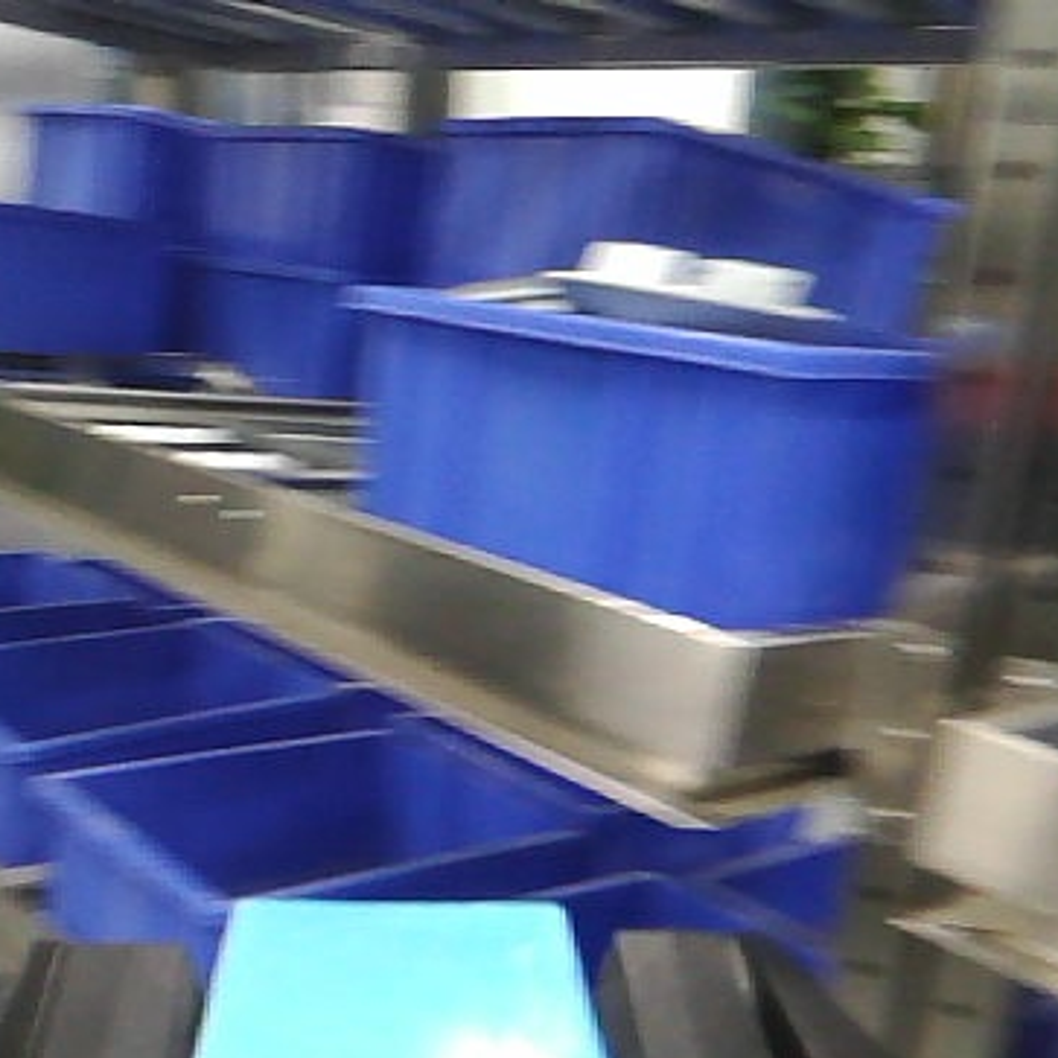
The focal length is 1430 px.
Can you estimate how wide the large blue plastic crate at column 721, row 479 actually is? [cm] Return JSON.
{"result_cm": 14.6}
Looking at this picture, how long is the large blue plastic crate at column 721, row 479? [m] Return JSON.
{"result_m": 0.352}
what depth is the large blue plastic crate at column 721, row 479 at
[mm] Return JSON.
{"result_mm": 767}
